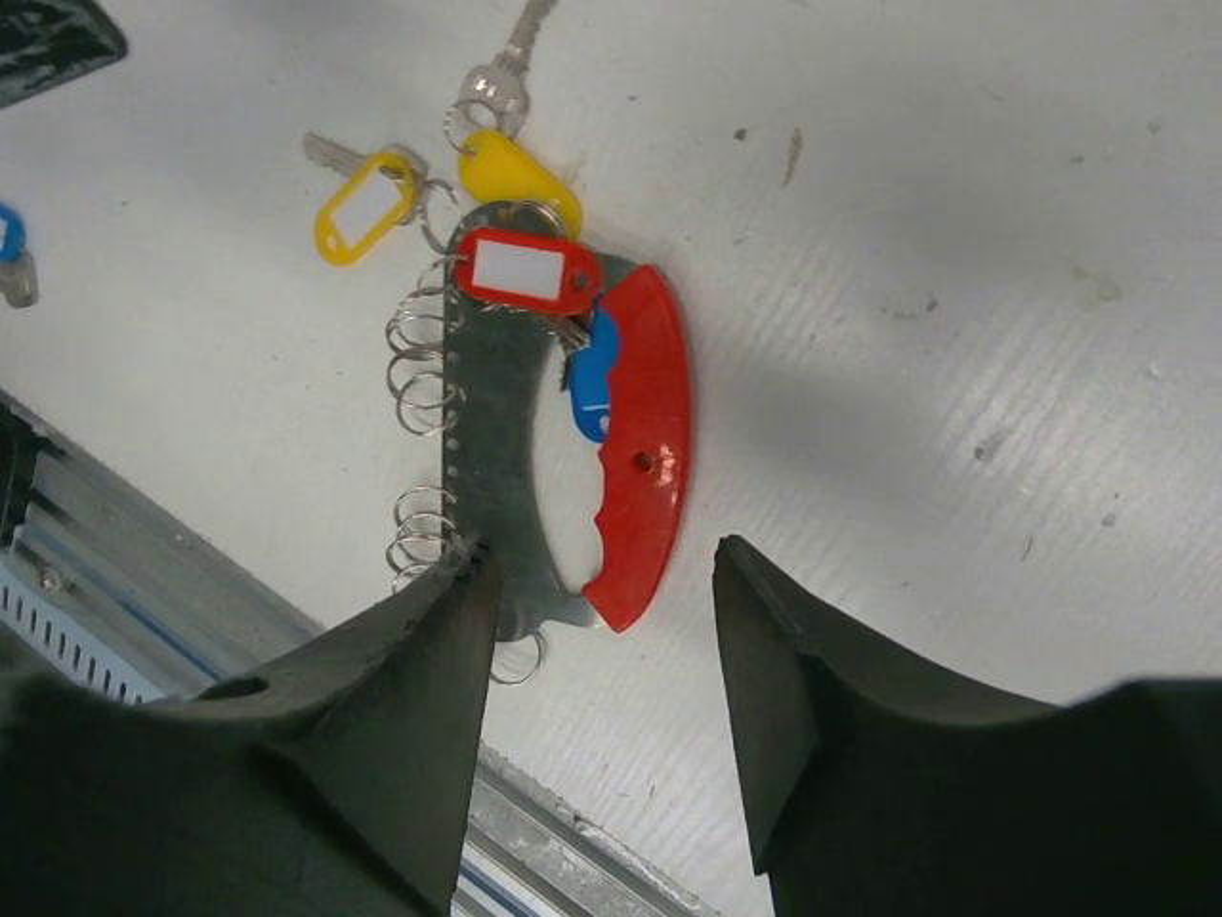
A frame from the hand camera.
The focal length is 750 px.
the blue tag at pixel <592, 363> depth (from camera):
23.6cm
the yellow tag at pixel <375, 199> real width:
2.4cm
width across the red-tagged key at pixel <541, 276>:
2.3cm
estimated depth of the yellow-tagged key at pixel <499, 170>:
23.5cm
